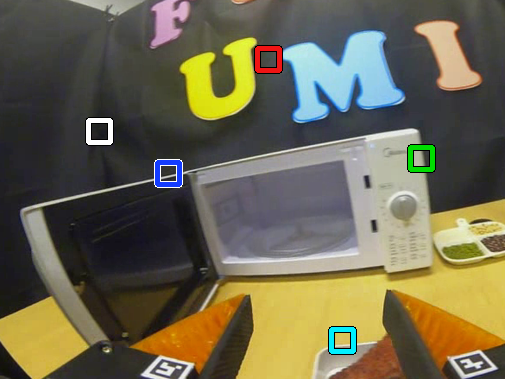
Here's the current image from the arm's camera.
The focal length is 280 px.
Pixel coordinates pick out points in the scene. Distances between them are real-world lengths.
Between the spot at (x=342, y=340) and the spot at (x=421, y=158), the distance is 282mm.
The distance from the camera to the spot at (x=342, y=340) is 260mm.
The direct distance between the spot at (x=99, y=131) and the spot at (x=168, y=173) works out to 426mm.
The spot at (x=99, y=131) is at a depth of 1081mm.
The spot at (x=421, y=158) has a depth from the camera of 324mm.
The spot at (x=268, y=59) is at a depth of 851mm.
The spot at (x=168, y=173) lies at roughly 1012mm from the camera.
